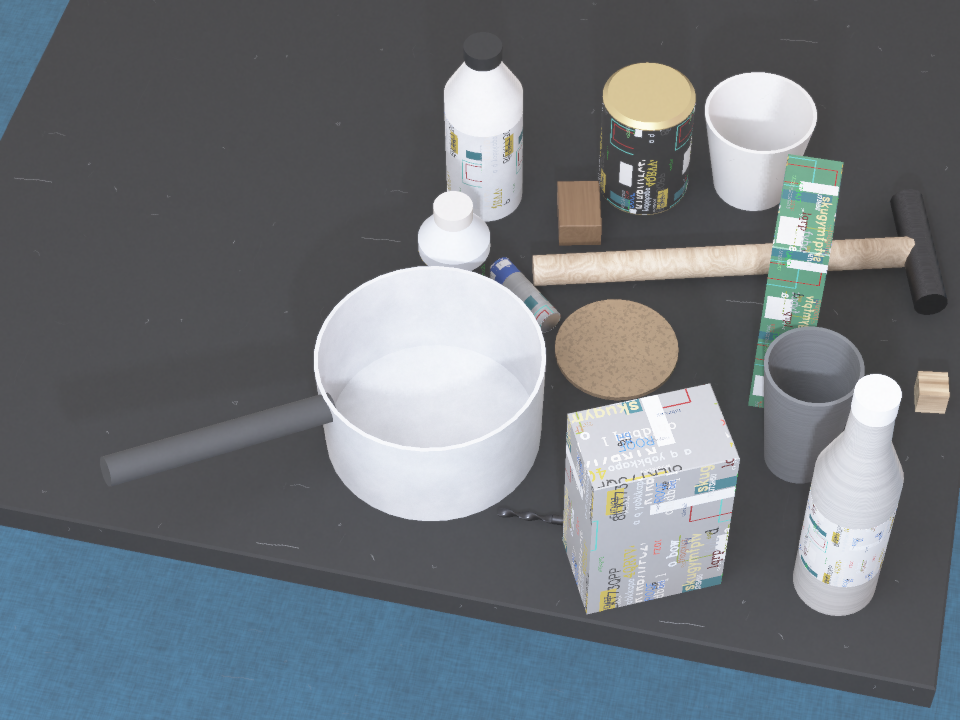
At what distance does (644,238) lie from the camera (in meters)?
1.76

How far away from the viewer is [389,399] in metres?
1.66

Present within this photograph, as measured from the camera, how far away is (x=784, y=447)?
1.58 meters

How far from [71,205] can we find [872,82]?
69.4cm

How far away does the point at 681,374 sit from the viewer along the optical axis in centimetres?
167.7

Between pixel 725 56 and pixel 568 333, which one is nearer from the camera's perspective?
pixel 568 333

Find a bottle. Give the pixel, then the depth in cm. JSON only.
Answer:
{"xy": [485, 129], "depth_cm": 168.6}

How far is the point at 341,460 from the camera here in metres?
1.59

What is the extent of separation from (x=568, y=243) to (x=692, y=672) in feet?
2.86

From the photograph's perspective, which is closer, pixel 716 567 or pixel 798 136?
pixel 716 567

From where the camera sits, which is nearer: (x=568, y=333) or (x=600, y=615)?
(x=600, y=615)

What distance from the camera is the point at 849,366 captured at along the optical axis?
5.118ft

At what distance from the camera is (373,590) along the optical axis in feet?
5.19

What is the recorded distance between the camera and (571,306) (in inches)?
67.68

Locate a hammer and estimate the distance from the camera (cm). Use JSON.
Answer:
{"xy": [756, 259], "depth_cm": 171.7}

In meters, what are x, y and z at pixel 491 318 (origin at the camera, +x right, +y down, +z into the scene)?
(0.009, -0.032, 1.645)

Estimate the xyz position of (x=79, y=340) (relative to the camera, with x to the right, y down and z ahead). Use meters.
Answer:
(-0.317, -0.015, 1.704)

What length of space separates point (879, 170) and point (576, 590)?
1.593 feet

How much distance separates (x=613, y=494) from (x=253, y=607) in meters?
1.18
